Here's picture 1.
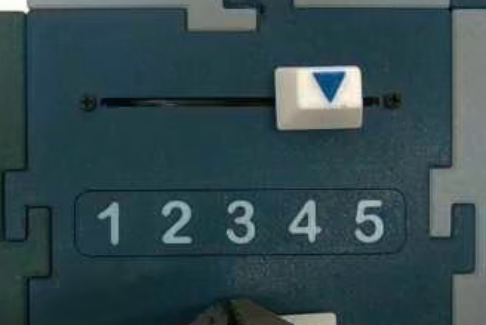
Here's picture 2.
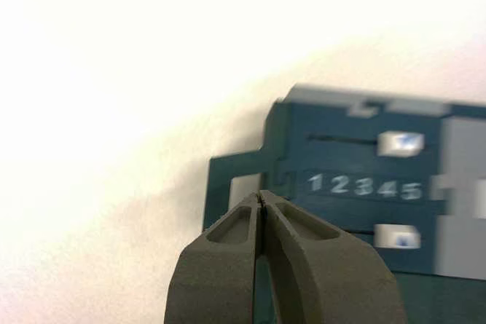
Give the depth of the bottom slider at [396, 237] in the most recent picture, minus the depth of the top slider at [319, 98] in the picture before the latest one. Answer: 5.6 cm
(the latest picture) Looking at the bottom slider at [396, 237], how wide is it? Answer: about 1.5 cm
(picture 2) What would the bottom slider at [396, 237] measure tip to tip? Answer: about 3.0 cm
